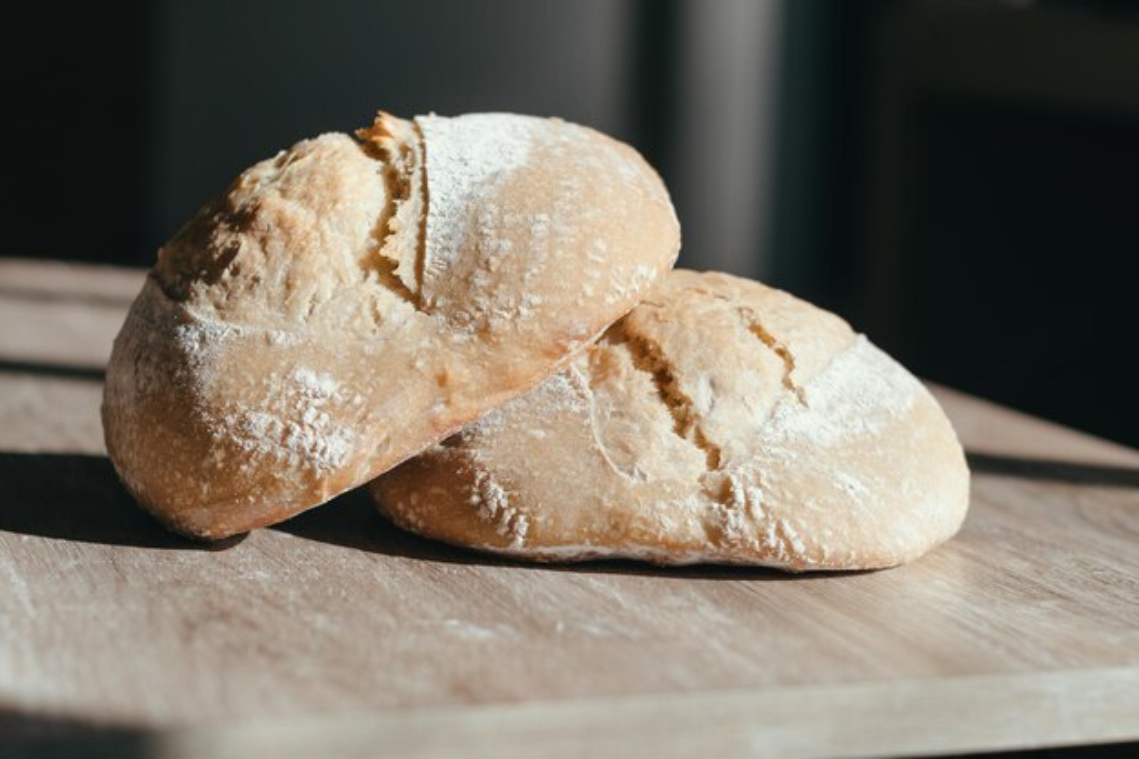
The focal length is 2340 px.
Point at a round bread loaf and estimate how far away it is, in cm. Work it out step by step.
Pixel: (705, 446)
Edge pixels: (372, 485), (950, 430)
Span in pixels = √((950 − 372)² + (485 − 430)²) = 581 px
Real span ≈ 16.0 cm
Depth = focal length × real span / span in pixels = 2340 × 16.0 / 581 = 64.4 cm
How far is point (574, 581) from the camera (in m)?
0.630
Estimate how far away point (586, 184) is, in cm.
65.0
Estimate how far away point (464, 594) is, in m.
0.615
